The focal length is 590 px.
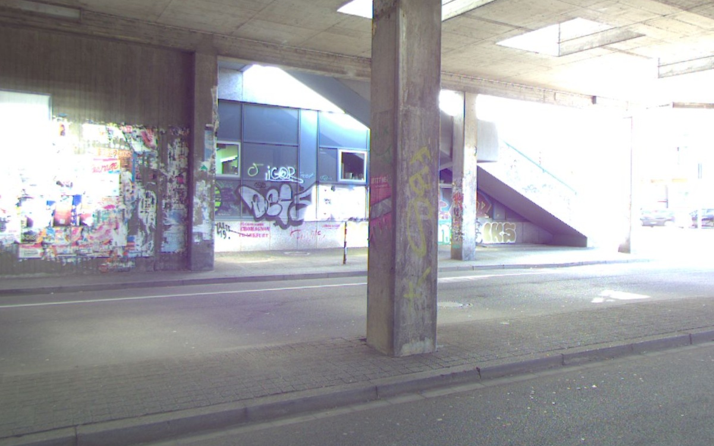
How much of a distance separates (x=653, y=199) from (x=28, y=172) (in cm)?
5443

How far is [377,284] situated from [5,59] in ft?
30.5

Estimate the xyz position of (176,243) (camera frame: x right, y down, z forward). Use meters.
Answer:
(-3.76, 0.40, 12.54)

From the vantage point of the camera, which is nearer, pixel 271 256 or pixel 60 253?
pixel 60 253

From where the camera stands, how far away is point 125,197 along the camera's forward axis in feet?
39.6

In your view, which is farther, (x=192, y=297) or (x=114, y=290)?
(x=114, y=290)

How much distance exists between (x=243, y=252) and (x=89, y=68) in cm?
618

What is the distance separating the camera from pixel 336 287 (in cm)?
1031

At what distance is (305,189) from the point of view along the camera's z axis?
57.9 feet

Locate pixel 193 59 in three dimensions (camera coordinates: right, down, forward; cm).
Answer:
(-338, -329, 1234)

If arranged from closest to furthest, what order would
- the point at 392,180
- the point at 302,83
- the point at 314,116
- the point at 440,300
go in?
the point at 392,180
the point at 440,300
the point at 302,83
the point at 314,116

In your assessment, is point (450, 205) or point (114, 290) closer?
point (114, 290)

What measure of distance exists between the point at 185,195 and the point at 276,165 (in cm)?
489

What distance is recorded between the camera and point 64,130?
11.5 m

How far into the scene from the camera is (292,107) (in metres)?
17.3

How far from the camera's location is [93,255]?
38.8 feet

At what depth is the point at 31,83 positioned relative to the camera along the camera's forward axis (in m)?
11.2

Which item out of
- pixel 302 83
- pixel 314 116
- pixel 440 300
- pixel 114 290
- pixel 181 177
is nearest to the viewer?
pixel 440 300

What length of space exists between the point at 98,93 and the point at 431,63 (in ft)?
28.4

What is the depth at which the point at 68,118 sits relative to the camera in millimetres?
11543

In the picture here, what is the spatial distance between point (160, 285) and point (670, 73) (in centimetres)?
1349

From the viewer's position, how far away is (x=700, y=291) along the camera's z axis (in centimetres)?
885

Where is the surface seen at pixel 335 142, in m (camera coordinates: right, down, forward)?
(-0.64, -2.38, 17.95)
